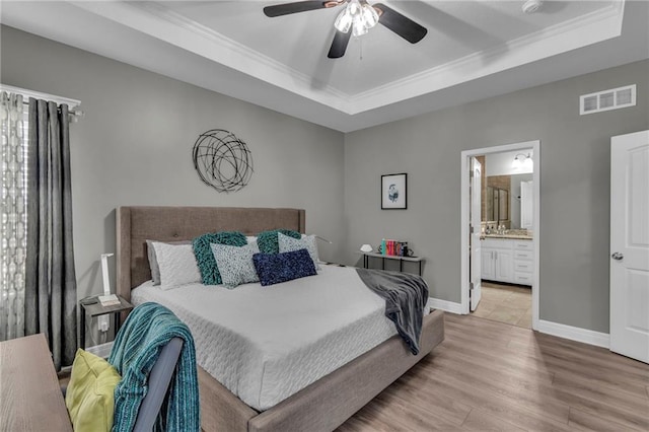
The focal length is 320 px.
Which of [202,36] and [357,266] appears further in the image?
[357,266]

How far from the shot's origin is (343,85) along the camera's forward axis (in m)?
4.03

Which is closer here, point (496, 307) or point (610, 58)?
point (610, 58)

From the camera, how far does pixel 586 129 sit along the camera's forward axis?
319 centimetres

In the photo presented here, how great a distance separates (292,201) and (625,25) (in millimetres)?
3674

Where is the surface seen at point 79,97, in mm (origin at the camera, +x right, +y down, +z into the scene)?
(-2098, -1012, 2707)

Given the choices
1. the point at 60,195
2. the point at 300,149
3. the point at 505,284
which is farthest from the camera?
the point at 505,284

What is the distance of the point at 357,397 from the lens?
194 cm

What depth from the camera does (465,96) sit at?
3.78 m

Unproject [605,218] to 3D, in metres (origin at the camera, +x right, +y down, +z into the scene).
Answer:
(2.74, 0.02, 3.08)

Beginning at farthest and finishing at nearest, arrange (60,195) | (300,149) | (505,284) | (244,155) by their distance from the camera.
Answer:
(505,284) → (300,149) → (244,155) → (60,195)

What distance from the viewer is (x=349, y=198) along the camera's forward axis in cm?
531

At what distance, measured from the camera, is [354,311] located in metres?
2.12

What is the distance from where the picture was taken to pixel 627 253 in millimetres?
2844

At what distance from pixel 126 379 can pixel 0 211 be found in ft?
7.38

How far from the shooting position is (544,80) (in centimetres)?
334

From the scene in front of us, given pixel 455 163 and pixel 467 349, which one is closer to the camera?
pixel 467 349

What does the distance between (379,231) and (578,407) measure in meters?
3.07

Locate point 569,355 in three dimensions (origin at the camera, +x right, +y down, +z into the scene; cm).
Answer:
(224, 128, 289)

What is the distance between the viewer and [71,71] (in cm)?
267

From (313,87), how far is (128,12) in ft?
6.60

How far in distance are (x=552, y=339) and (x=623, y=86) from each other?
2558 millimetres

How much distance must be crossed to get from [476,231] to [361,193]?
1791mm
